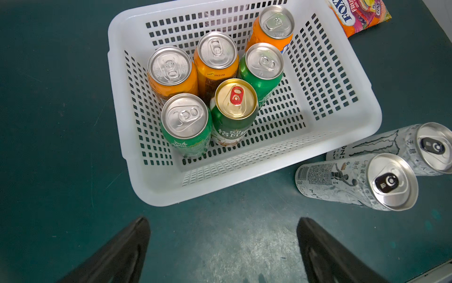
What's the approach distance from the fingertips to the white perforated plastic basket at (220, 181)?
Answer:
81 mm ahead.
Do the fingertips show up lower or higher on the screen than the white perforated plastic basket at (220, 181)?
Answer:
The fingertips are lower in the photo.
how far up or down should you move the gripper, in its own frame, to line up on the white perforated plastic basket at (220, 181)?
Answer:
It's 39 mm down.
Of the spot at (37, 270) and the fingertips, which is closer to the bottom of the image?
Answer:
The spot at (37, 270) is closer to the bottom edge than the fingertips.
